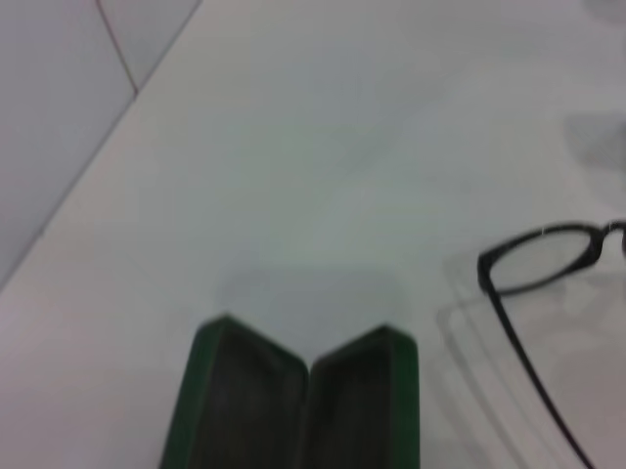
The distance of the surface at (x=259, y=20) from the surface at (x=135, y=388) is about 0.329 m.
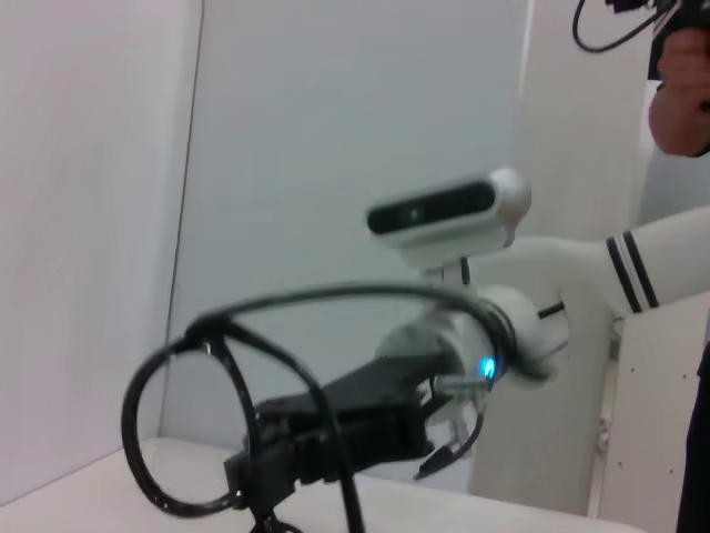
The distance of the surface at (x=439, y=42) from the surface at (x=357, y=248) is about 0.255 m.
